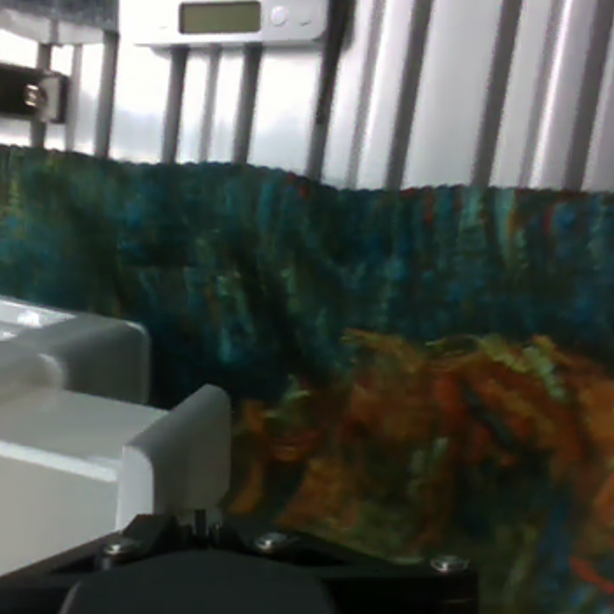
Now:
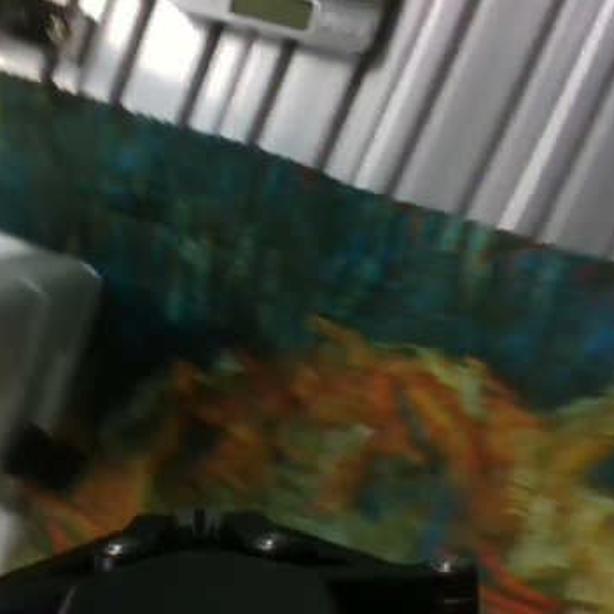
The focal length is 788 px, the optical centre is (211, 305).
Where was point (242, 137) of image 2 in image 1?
[230, 157]
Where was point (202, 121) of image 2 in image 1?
[187, 152]
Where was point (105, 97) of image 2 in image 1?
[94, 151]
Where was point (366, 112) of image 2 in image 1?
[354, 99]
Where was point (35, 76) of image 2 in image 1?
[29, 145]
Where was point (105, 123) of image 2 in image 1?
[104, 177]
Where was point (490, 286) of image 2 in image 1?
[536, 250]
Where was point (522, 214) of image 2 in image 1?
[553, 163]
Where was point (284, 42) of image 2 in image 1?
[247, 49]
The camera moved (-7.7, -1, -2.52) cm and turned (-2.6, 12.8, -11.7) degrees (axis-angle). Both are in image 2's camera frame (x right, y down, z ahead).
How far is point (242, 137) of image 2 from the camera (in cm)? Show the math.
Same point in image 1: (230, 157)
Lens distortion: small
With the camera's turn undone = (230, 157) rotated by (2.6, -12.8, 11.7) degrees = (87, 106)
Shift in x = 87 − 242 = -155 px
Pixels from centre = 87 − 211 = -124 px
Depth = (focal length × move right − pixels from centre × move ahead) ÷ shift = (788 × (-7.7) − (-124) × (-2.52)) ÷ (-155) = (-6067.6 − 312.48) ÷ (-155) = -6380.08 ÷ (-155) = 41.2 cm
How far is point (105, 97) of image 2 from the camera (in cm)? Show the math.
Same point in image 1: (94, 151)
Lens distortion: small
With the camera's turn undone = (94, 151) rotated by (2.6, -12.8, 11.7) degrees = (-56, 63)
Shift in x = -56 − 105 = -161 px
Pixels from centre = -56 − 211 = -267 px
Depth = (focal length × move right − pixels from centre × move ahead) ÷ shift = (788 × (-7.7) − (-267) × (-2.52)) ÷ (-161) = (-6067.6 − 672.84) ÷ (-161) = -6740.44 ÷ (-161) = 41.9 cm
